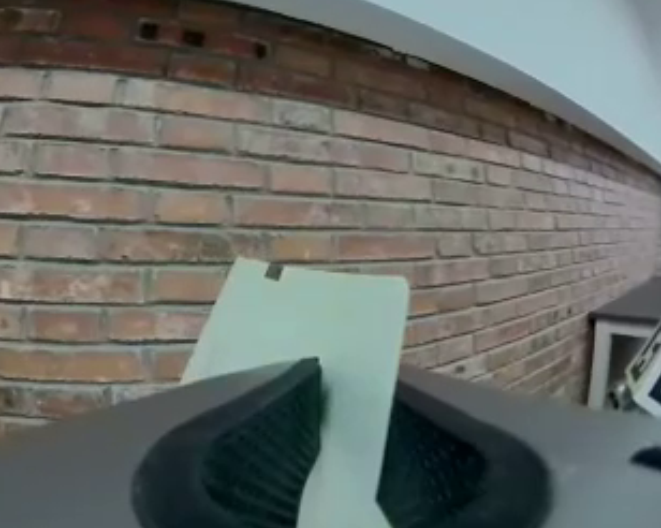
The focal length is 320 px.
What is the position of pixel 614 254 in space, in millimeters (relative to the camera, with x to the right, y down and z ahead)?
(1279, 8, 1196)

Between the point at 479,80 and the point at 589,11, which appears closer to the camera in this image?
the point at 479,80

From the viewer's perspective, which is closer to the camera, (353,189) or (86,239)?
(86,239)

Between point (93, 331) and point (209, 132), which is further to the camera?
point (209, 132)

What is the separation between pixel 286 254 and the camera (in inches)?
21.32

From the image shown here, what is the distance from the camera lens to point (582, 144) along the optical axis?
1.038 metres

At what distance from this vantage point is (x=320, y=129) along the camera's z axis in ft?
1.826

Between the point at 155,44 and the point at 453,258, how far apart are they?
2.408 feet

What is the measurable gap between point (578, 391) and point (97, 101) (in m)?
1.674

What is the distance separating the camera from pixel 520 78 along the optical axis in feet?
2.130

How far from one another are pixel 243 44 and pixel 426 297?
2.028 feet

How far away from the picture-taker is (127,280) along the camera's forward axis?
1.432ft

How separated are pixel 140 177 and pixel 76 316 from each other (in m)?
0.227

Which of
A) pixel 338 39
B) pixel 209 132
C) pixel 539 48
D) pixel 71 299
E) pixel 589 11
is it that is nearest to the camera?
pixel 71 299

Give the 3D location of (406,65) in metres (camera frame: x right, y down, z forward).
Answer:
(0.177, -0.448, 0.637)

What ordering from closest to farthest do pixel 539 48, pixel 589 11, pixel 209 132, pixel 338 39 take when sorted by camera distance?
pixel 209 132, pixel 338 39, pixel 539 48, pixel 589 11

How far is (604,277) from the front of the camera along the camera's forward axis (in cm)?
113.5

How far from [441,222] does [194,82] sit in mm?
568

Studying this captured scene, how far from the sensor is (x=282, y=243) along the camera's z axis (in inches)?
21.16

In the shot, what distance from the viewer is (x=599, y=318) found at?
103.5 cm

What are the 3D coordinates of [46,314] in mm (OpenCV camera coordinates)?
(-407, 89, 387)

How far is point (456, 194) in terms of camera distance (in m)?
0.712

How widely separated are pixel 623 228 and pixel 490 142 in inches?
44.28
